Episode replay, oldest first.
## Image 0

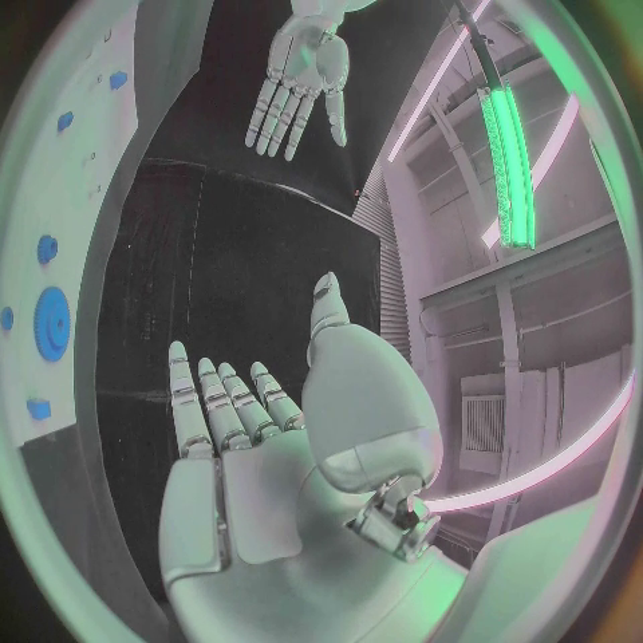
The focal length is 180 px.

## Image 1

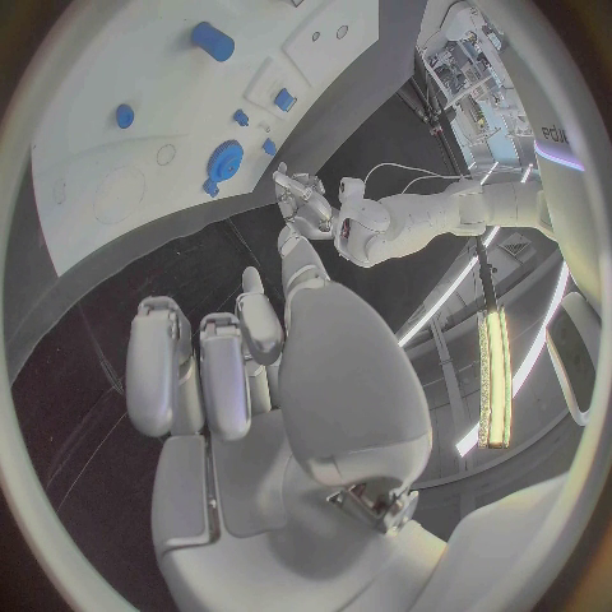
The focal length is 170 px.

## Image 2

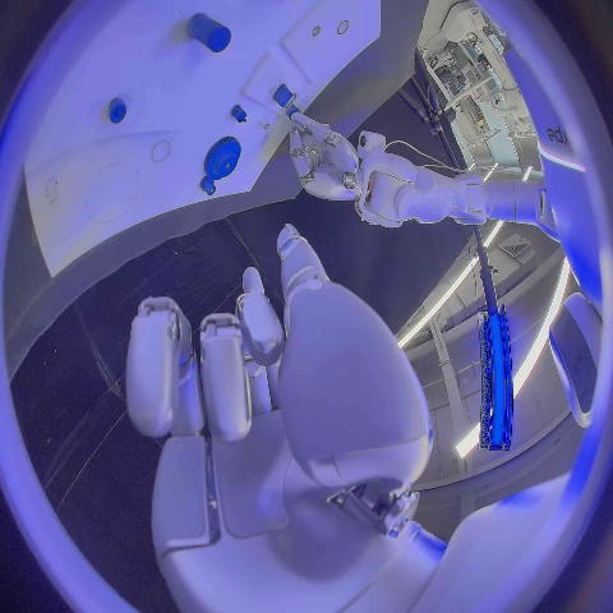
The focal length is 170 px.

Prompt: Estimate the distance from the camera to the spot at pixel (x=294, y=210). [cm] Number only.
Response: 82.6

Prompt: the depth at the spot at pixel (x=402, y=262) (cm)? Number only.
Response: 101.5

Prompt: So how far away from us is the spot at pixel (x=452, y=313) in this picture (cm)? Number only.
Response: 233.8

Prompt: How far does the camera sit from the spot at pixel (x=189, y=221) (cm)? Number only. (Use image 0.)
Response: 61.6

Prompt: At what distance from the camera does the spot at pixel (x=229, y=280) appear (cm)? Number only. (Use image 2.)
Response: 82.4

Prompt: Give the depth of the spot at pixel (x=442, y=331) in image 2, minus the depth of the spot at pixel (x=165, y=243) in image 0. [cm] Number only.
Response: 185.2

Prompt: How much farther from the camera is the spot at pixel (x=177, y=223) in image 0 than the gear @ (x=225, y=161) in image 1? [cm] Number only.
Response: 38.5

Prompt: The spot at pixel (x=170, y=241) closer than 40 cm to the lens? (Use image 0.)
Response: no

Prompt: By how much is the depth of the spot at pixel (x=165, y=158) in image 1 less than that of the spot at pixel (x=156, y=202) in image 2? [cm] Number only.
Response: 3.6

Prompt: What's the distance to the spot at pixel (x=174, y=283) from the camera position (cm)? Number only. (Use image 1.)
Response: 62.3

